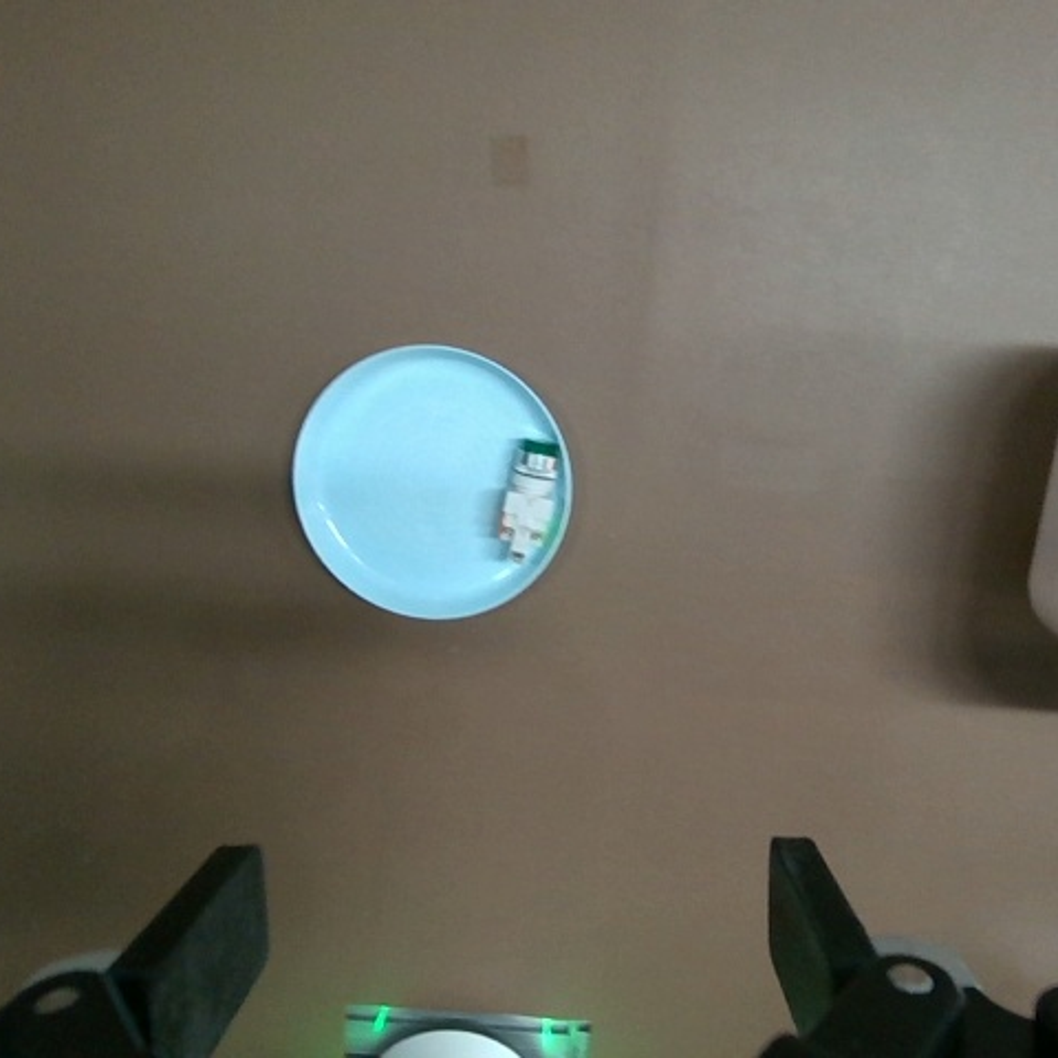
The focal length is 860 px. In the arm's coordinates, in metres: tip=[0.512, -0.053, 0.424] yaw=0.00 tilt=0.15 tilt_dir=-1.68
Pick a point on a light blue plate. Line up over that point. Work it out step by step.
Light blue plate: at (404, 450)
Where the gripper would land: (569, 484)
Offset right in the picture ≈ -0.111 m
Offset up in the picture ≈ 0.023 m
Picture right, in the arm's axes = (cos(yaw), sin(yaw)) = (cos(0.00), sin(0.00)) = (1.000, 0.000)
Picture up, in the arm's axes = (-sin(yaw), cos(yaw)) = (0.000, 1.000)
Move = offset right × picture right + offset up × picture up = -0.111 × (1.000, 0.000) + 0.023 × (0.000, 1.000) = (-0.111, 0.023) m
Goal = tip + move = (0.512, -0.053) + (-0.111, 0.023) = (0.401, -0.030) m
Length of the move = √((-0.111)² + 0.023²) = 0.113 m
Lined up to begin with (within 0.02 m)? 0.113 ≥ 0.02, so no
